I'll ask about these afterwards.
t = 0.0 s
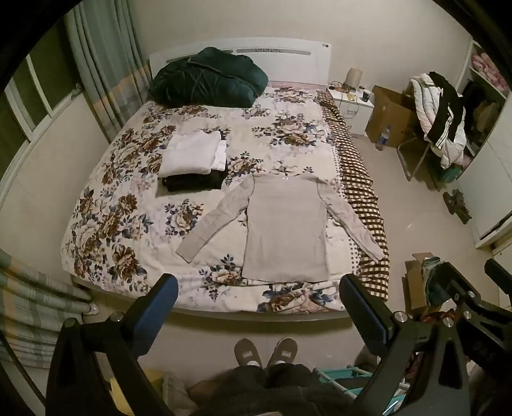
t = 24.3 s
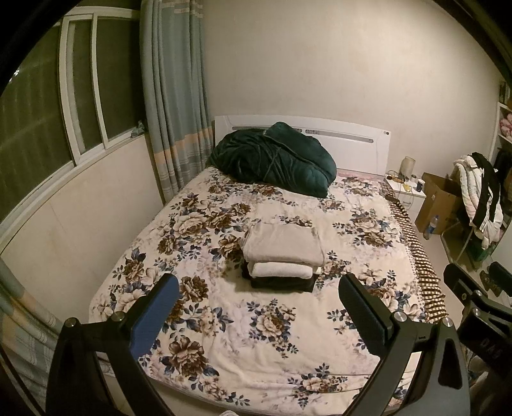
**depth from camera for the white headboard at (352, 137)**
Roughly 174.7 cm.

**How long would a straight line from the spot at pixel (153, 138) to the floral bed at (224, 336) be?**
The distance is about 144.0 cm.

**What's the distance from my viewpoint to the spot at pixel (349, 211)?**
About 131.4 cm.

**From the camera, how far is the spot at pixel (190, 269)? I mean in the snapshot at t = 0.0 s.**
The camera is 78.4 cm from the spot at pixel (190, 269).

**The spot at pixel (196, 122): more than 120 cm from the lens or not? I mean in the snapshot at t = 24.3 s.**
Yep

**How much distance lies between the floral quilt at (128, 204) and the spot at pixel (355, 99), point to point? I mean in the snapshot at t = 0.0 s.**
218.1 cm

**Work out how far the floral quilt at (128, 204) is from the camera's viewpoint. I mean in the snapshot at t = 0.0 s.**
It's about 92.7 cm away.

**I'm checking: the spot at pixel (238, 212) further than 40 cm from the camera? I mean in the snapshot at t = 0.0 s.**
Yep

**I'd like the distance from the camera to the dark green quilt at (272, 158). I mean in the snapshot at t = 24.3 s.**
Roughly 148.2 cm.

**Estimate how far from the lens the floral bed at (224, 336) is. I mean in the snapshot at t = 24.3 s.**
That's 67.4 cm.

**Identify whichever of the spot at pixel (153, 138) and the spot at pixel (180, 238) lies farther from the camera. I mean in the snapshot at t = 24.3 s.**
It's the spot at pixel (153, 138).

